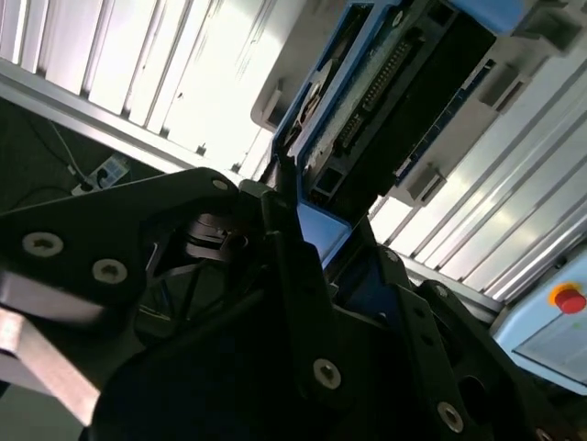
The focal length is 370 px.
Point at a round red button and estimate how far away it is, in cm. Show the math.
Pixel: (571, 302)
Endpoints: (561, 310), (579, 292)
Apparent span = sqrt((579 - 561)^2 + (310 - 292)^2) = 25 px
True span: about 2.9 cm
Distance from the camera = focal length * true span / apparent span = 370 * 2.9 / 25 = 42.9 cm
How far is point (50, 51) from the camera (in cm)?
32.4
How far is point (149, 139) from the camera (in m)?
0.367
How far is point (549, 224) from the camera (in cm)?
42.3
